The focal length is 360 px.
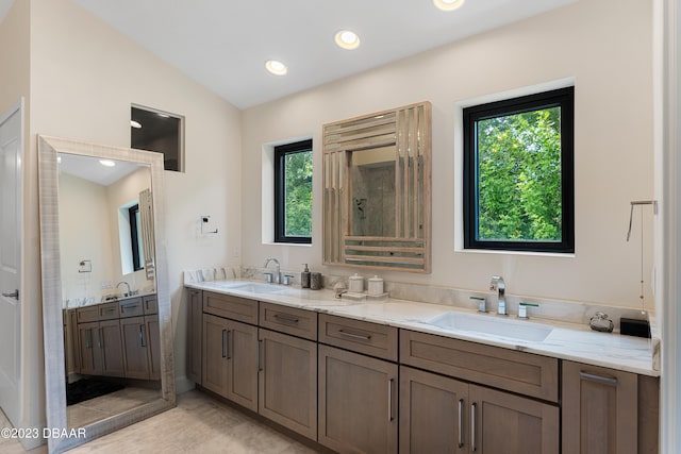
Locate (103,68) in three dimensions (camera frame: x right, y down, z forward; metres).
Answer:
(-1.76, -1.18, 2.71)

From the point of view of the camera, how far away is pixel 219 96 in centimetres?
344

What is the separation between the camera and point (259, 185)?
11.4 ft

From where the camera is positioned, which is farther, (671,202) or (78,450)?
(78,450)

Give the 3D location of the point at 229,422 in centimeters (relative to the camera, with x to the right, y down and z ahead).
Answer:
(-81, 143, 265)

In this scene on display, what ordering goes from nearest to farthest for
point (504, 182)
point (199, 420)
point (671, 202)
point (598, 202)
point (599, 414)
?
1. point (671, 202)
2. point (599, 414)
3. point (598, 202)
4. point (504, 182)
5. point (199, 420)

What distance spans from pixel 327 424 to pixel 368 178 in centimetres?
167

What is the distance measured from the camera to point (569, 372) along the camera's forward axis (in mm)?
1410

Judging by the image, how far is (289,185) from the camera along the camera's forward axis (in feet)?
11.4

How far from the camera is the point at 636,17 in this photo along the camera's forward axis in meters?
1.75

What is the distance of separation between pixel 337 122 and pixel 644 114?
1.87m

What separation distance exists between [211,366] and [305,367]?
1083 mm

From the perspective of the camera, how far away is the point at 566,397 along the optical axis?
1.42m

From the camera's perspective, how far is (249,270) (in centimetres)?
354

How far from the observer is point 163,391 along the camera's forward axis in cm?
284

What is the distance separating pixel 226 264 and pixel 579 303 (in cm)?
284

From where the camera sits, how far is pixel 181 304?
3.15 meters

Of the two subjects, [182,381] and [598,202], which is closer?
[598,202]

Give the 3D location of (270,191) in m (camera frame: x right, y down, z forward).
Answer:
(-0.67, -0.34, 3.52)

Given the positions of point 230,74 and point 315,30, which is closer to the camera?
point 315,30

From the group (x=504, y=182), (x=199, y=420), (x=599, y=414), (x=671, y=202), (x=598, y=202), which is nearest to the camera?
(x=671, y=202)

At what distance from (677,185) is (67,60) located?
3359 millimetres

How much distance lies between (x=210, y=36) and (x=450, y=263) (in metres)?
2.36
